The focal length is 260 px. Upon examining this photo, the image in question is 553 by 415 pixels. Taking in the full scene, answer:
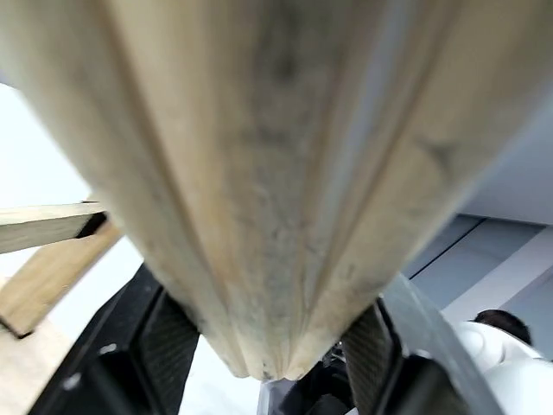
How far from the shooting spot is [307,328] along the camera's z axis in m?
0.07

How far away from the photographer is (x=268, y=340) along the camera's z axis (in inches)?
2.77

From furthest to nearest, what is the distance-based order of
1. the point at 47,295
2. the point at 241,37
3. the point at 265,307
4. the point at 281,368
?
the point at 47,295 > the point at 281,368 > the point at 265,307 > the point at 241,37

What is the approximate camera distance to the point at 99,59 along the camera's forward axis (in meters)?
0.03

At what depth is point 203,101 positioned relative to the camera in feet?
0.10

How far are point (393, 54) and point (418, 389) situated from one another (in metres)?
0.06

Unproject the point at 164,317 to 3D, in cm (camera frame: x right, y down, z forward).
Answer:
(-2.6, 2.2, 6.1)

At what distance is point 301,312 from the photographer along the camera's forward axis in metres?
0.06

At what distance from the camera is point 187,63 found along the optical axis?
0.03m

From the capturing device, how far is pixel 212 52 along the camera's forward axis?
28 millimetres

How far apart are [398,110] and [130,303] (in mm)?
65

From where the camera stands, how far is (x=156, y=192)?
0.04 meters

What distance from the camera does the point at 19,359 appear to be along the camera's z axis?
19.0 centimetres

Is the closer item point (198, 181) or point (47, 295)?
point (198, 181)

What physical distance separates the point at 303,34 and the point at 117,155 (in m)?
0.03

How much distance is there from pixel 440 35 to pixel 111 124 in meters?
0.04

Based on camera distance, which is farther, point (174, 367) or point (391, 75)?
point (174, 367)

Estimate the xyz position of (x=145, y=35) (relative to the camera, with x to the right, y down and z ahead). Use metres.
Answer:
(-0.014, -0.020, 0.028)

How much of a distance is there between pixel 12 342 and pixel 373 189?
28.5 cm

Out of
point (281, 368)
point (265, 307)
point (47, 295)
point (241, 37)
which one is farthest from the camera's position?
point (47, 295)

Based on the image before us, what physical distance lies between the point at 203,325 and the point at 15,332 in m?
0.24

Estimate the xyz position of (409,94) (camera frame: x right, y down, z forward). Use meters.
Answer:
(0.016, -0.015, 0.032)
